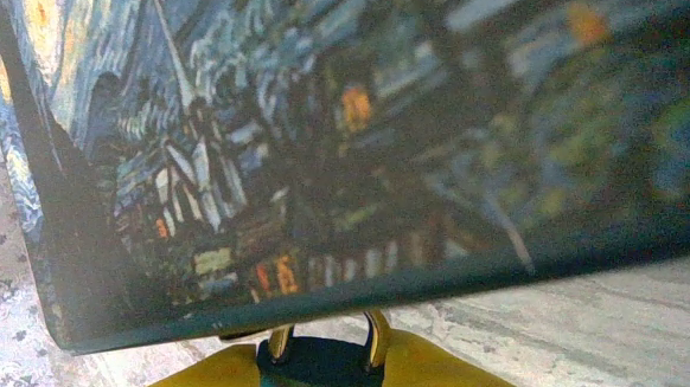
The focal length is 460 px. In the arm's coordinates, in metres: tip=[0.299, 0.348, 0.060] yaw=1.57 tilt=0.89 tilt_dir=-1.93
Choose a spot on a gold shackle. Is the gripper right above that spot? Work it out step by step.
Gold shackle: pixel (376, 339)
Spot straight below the gripper: (438, 307)
Error right in the picture ≈ 0.013 m (as if seen from straight overhead; perspective puts the point's pixel left of the landing spot)
Error up in the picture ≈ 0.009 m (as if seen from straight overhead; perspective puts the point's pixel below the landing spot)
Picture right, in the arm's axes = (cos(yaw), sin(yaw)) = (cos(1.57), sin(1.57)) = (0.001, 1.000)
Picture up, in the arm's axes = (-sin(yaw), cos(yaw)) = (-1.000, 0.001)
Move = error right × picture right + error up × picture up = 0.013 × (0.001, 1.000) + 0.009 × (-1.000, 0.001) = (-0.009, 0.013) m
New position = tip + move = (0.299, 0.348) + (-0.009, 0.013) = (0.290, 0.361) m
Length of the move = √((-0.009)² + 0.013²) = 0.016 m
Lined up (within 0.02 m)? 0.016 < 0.02, so yes
